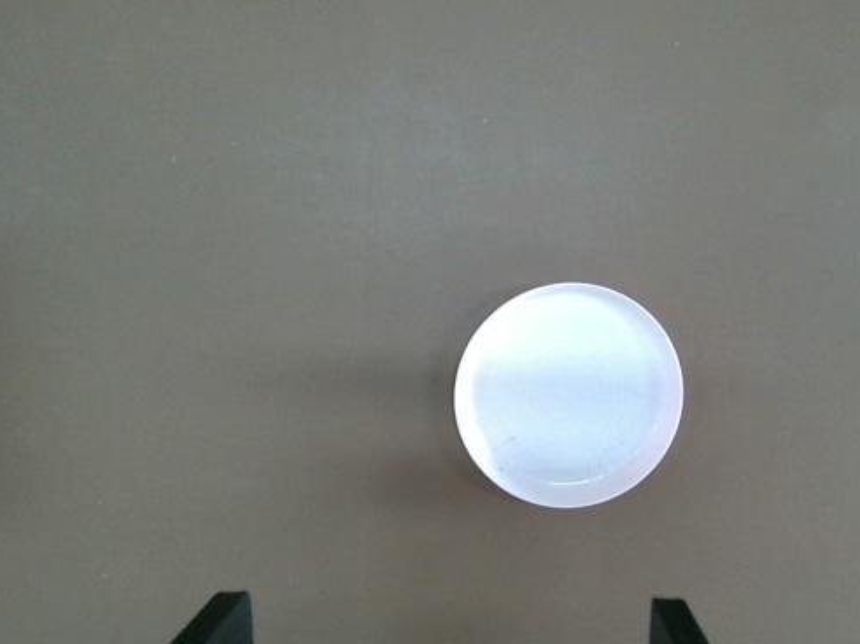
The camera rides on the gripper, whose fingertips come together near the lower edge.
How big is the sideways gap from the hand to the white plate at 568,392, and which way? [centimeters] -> 7.0 centimeters to the right
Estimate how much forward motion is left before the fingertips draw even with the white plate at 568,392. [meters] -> 0.399 meters
